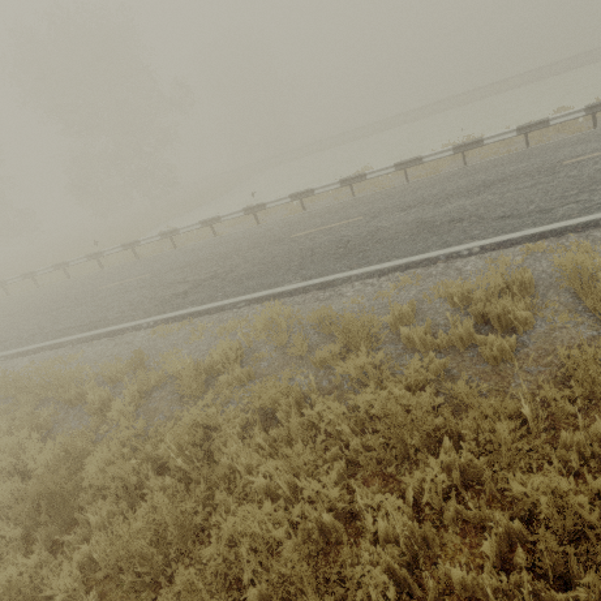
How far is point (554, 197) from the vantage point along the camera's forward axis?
316 inches

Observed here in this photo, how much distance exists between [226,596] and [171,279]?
33.3 ft

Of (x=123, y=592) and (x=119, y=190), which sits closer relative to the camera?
(x=123, y=592)

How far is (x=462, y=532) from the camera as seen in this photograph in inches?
136

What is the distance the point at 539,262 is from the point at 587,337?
217cm

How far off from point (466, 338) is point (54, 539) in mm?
5327

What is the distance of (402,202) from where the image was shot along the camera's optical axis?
11522 millimetres

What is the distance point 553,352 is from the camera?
462 centimetres

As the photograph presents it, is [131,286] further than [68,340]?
Yes

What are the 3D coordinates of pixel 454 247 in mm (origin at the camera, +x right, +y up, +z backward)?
(2964, 1041, -7766)

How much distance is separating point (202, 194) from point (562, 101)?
2748 cm

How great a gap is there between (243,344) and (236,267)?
419 centimetres

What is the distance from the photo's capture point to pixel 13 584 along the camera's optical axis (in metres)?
3.97

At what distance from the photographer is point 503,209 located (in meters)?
8.43

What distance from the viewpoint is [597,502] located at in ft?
9.02

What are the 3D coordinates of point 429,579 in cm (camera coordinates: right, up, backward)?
(91, -194, -297)

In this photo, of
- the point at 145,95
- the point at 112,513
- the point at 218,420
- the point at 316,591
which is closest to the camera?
the point at 316,591

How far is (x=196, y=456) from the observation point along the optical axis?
17.2ft

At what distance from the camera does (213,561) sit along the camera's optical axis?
12.4 ft

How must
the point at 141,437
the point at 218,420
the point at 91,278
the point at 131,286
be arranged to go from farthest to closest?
the point at 91,278 > the point at 131,286 > the point at 141,437 > the point at 218,420

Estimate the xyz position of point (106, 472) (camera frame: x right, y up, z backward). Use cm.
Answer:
(-243, -215, -559)

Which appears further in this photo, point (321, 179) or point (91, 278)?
point (321, 179)

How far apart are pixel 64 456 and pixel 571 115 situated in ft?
50.1
